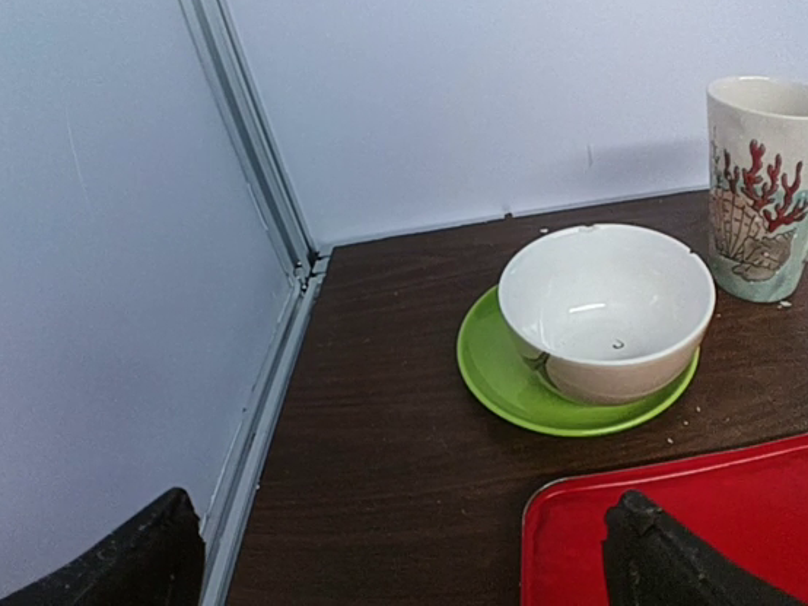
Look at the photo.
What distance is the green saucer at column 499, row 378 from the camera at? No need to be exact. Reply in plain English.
Somewhere near 281 millimeters.
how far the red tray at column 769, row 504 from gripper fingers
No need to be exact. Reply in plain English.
Around 206 millimeters to the red tray.
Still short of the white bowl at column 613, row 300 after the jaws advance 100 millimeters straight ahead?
Yes
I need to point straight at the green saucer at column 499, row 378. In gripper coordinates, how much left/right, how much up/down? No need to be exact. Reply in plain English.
It's 58 millimeters to the right and 88 millimeters down in the gripper's frame.
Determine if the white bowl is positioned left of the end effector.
No
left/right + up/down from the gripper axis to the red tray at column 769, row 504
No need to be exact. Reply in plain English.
The sideways and vertical offset from the gripper's axis to the red tray at column 769, row 504 is 179 millimeters to the right and 88 millimeters down.
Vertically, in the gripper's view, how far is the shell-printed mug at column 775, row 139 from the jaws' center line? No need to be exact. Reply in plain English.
Moving 66 millimeters up aligns it.
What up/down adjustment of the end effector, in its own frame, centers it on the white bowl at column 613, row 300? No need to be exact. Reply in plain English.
The up/down offset of the white bowl at column 613, row 300 from the tool axis, in the gripper's own frame, is 48 millimeters down.
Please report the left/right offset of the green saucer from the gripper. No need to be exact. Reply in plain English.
Roughly 58 millimeters to the right.
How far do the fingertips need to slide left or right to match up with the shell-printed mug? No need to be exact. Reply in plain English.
209 millimeters to the right.
